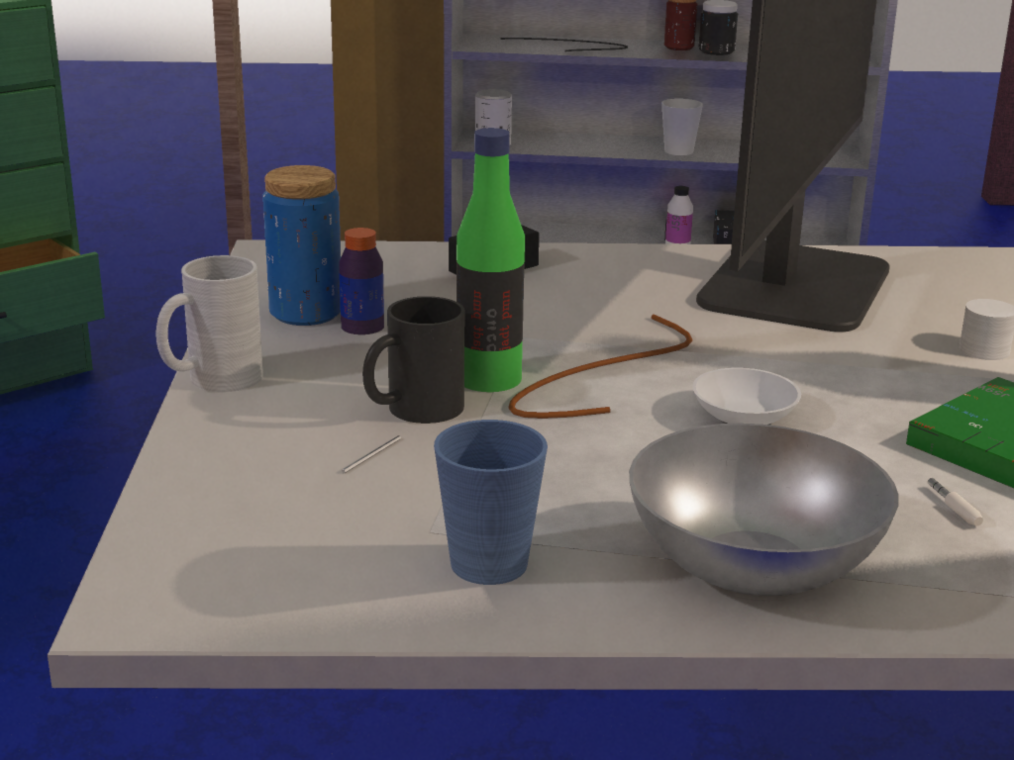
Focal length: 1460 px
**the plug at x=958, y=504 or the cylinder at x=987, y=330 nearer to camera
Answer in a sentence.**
Between the plug at x=958, y=504 and the cylinder at x=987, y=330, the one that comes first in depth is the plug.

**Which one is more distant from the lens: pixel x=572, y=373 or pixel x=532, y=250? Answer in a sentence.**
Of pixel x=572, y=373 and pixel x=532, y=250, the one farther from the camera is pixel x=532, y=250.

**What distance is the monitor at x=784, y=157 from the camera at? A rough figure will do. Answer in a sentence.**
The estimated depth of the monitor at x=784, y=157 from the camera is 1.4 m.

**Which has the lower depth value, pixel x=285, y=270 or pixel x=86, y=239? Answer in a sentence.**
In the depth comparison of pixel x=285, y=270 and pixel x=86, y=239, the closer one is pixel x=285, y=270.

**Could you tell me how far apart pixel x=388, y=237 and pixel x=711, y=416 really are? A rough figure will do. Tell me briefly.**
Between pixel x=388, y=237 and pixel x=711, y=416, the distance is 2.1 m.

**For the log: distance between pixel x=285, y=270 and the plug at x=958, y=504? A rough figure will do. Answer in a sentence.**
Measured in 3D, the distance from pixel x=285, y=270 to the plug at x=958, y=504 is 0.7 m.

